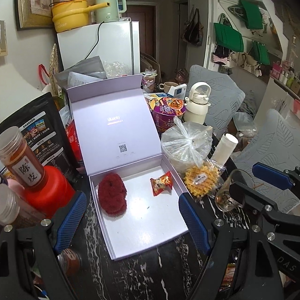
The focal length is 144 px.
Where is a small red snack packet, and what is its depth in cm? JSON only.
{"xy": [162, 183], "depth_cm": 36.8}
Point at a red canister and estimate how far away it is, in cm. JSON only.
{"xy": [50, 190], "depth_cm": 23.6}
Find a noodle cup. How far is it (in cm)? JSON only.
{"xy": [168, 110], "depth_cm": 48.1}
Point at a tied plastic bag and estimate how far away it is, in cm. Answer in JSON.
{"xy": [187, 141], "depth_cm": 37.4}
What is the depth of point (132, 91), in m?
0.419
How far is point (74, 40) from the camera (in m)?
0.610
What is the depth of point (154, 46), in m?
2.874
